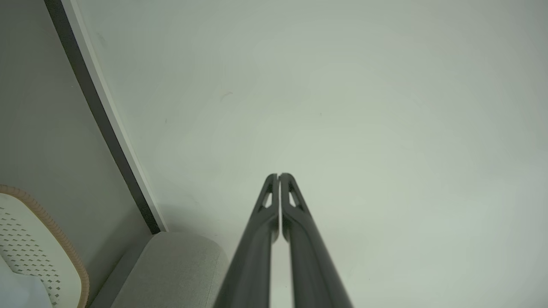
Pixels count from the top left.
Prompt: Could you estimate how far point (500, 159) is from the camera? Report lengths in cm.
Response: I'd estimate 54.9 cm.

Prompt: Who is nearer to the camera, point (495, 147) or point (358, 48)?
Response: It's point (358, 48).

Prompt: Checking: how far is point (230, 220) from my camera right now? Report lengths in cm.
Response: Roughly 79.1 cm.

